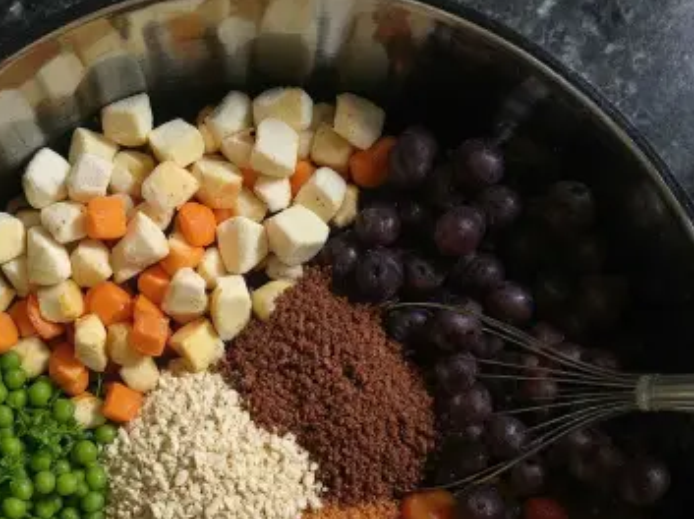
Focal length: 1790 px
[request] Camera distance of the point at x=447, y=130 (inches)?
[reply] ~31.4 in
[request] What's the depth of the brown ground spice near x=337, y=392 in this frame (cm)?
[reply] ~78.3 cm
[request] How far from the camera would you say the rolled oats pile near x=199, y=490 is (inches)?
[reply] ~30.7 in
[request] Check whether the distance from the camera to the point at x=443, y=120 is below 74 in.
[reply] Yes
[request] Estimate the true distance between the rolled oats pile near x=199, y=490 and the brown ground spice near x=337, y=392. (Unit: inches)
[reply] ~2.9 in
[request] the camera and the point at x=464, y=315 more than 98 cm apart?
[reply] No
